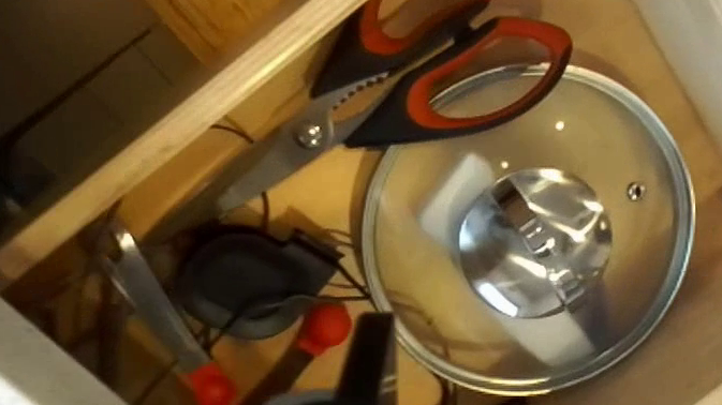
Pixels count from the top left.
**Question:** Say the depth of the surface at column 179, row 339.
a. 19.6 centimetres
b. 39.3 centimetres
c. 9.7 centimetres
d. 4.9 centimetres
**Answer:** b

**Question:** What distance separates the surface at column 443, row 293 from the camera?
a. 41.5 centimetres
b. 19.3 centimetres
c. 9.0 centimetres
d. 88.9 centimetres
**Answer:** a

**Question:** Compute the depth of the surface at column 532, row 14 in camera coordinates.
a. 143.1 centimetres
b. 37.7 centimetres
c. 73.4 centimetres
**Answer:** b

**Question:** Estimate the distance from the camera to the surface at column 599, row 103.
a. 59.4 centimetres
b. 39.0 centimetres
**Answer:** b

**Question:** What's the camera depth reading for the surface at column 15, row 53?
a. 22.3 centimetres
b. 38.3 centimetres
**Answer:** b

